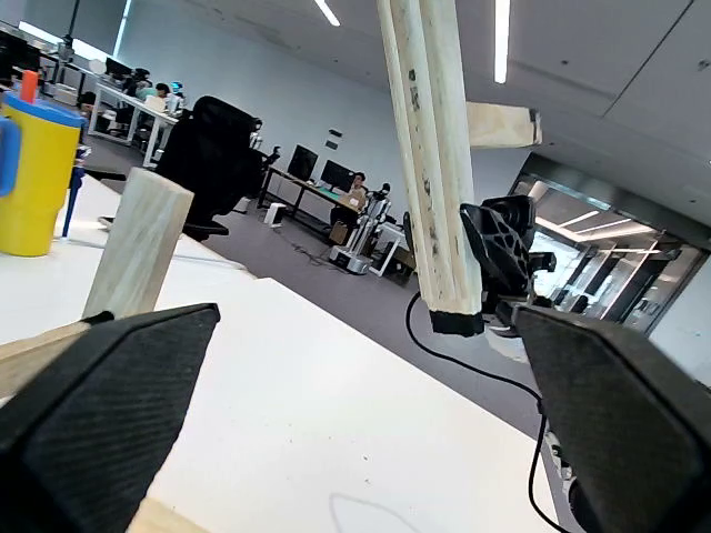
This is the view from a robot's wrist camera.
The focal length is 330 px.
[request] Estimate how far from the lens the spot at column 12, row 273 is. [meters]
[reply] 0.442 m or so.
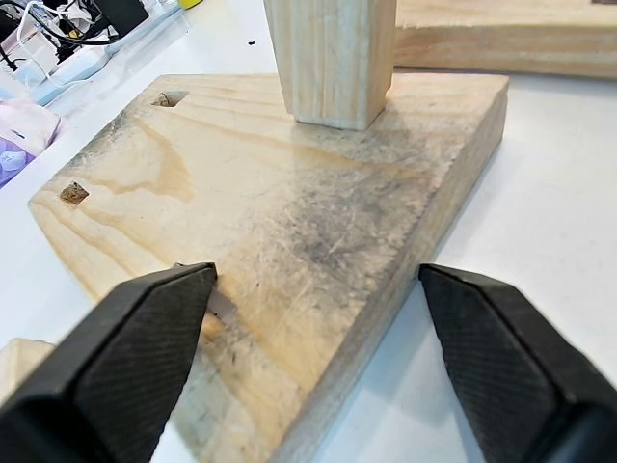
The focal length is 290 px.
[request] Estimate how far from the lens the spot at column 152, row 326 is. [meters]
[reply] 0.066 m or so.
